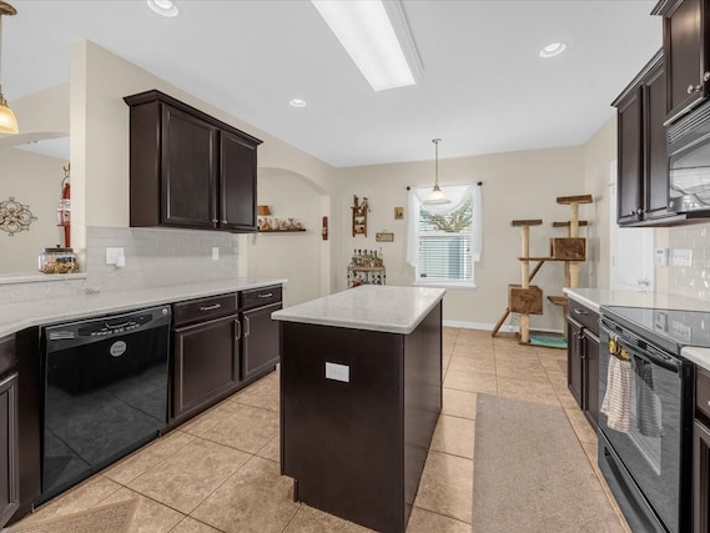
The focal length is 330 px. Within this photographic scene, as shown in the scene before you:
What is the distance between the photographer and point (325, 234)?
5.64 meters

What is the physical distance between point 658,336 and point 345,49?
2.50 m

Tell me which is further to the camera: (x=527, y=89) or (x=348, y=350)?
(x=527, y=89)

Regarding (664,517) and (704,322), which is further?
(704,322)

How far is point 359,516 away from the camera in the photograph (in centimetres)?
154

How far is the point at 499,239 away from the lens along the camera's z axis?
5074 mm

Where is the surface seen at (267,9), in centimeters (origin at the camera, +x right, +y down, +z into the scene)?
(-54, -158, 204)

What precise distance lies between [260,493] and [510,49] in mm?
3313

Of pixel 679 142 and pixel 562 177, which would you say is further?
pixel 562 177

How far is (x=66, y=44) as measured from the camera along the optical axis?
2335 millimetres

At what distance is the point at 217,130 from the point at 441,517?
3134 mm

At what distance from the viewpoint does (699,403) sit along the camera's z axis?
112cm

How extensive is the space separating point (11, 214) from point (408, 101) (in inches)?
236

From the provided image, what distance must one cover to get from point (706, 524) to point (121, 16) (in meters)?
3.65

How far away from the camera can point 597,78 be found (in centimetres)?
292

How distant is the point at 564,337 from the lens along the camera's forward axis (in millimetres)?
4625

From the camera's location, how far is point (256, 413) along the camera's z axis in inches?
101

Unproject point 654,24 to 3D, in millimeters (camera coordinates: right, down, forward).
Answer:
(1935, -1568, 2224)

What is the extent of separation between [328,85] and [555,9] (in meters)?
1.73

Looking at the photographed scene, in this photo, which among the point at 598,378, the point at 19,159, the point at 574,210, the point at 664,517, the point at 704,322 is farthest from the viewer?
the point at 19,159

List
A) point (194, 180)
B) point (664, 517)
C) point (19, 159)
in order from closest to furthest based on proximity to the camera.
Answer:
point (664, 517)
point (194, 180)
point (19, 159)

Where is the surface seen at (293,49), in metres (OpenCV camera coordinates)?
(-0.45, -1.60, 2.45)

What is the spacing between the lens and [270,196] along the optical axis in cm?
623
